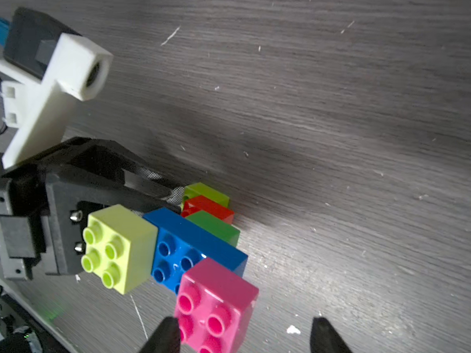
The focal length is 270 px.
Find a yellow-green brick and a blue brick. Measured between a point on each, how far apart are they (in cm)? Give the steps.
Yellow-green brick: pixel (119, 237), depth ≈ 13.5 cm
Blue brick: pixel (186, 243), depth ≈ 14.3 cm
Difference in the image plane ≈ 3.2 cm
Depth difference = 14.3 − 13.5 = 0.8 cm
Total distance = √(difference in the image plane² + depth difference²) = √(3.2² + 0.8²) = 3.3 cm
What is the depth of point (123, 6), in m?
0.24
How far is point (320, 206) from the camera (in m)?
0.19
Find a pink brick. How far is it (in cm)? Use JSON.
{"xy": [215, 297], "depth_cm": 11.5}
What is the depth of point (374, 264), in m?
0.17
